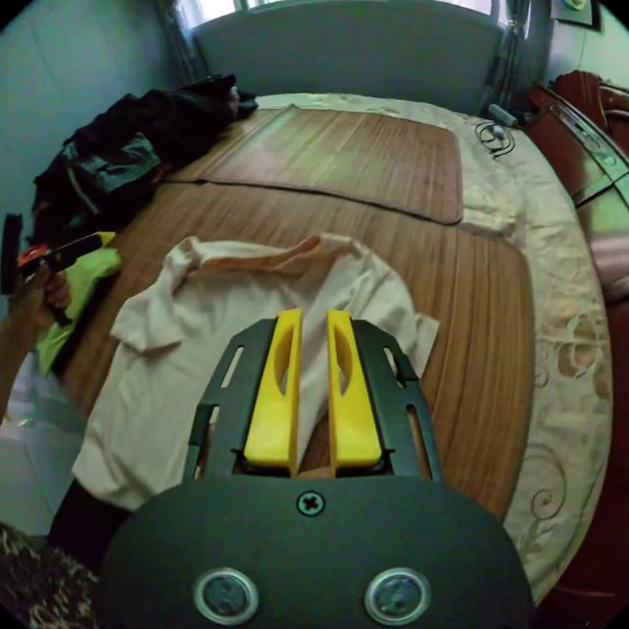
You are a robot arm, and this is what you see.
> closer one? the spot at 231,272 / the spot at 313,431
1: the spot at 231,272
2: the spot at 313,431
2
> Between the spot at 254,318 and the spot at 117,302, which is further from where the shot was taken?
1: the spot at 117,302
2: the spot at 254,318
1
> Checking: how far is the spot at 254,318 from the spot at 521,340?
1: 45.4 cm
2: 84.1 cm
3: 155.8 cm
1
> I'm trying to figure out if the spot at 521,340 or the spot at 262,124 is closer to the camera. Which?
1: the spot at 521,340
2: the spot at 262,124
1
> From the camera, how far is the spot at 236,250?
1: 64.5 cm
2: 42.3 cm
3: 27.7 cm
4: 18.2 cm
2
